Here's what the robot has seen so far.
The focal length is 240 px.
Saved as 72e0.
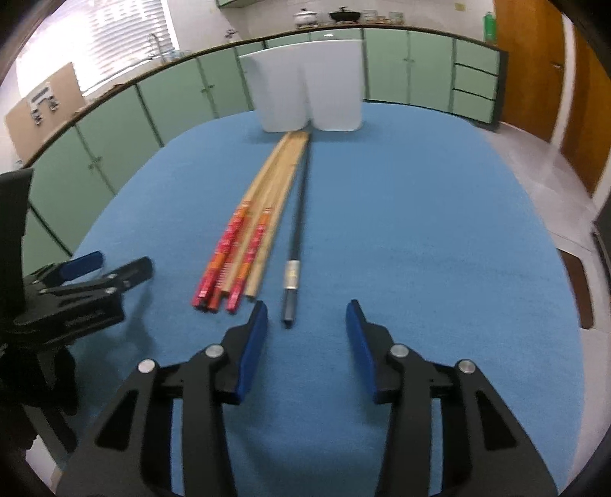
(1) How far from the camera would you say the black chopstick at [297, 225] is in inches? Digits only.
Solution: 7
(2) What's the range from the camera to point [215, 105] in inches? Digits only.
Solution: 56
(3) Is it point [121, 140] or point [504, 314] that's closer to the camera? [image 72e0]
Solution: point [504, 314]
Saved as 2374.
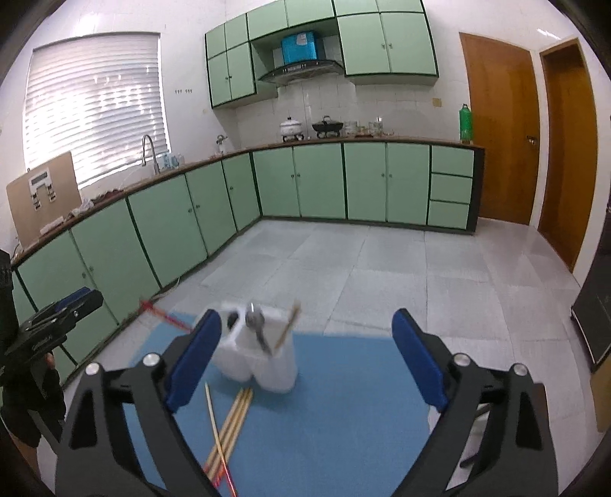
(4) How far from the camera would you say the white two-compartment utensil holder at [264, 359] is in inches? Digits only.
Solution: 11
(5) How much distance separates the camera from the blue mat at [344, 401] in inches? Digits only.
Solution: 12
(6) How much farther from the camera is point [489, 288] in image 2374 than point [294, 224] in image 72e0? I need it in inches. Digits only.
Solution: 38
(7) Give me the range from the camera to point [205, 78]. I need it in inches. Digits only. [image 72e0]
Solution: 48
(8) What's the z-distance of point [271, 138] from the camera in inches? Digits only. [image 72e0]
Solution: 11
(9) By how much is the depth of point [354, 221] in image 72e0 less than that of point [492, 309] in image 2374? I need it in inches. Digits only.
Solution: 33
